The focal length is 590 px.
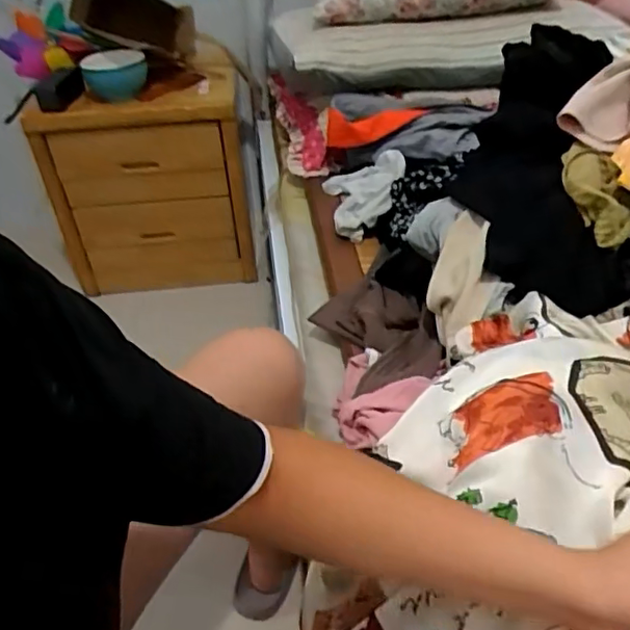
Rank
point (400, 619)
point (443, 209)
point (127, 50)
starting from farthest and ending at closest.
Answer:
point (127, 50), point (443, 209), point (400, 619)

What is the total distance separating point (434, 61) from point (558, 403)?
0.799m

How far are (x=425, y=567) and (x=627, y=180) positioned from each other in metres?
0.483

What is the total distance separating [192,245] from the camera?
1.492 metres

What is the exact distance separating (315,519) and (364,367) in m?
0.311

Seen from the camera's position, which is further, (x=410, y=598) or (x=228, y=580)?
(x=228, y=580)

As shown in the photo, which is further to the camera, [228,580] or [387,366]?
[228,580]

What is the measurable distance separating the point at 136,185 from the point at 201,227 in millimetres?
177

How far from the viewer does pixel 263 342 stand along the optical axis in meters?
0.658

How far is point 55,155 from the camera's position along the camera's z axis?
4.336 feet

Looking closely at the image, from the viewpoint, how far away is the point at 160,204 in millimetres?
1400

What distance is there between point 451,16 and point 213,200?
0.642 meters

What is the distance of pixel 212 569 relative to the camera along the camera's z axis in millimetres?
966

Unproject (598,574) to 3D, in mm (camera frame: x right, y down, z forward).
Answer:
(182, 167, 380)

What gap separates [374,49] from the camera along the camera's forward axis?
1.087 metres

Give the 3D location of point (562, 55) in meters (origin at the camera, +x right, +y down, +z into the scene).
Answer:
(0.332, -0.347, 0.791)

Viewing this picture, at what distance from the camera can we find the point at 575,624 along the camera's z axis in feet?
1.256

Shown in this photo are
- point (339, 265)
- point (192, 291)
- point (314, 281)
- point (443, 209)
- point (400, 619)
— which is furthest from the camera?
point (192, 291)

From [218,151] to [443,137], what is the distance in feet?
1.679

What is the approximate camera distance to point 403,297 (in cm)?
77.4

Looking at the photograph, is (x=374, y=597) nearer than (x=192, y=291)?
Yes

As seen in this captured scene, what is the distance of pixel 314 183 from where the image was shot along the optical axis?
3.644ft

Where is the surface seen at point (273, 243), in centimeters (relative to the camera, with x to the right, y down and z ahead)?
(-7.9, -13.6, 113.1)
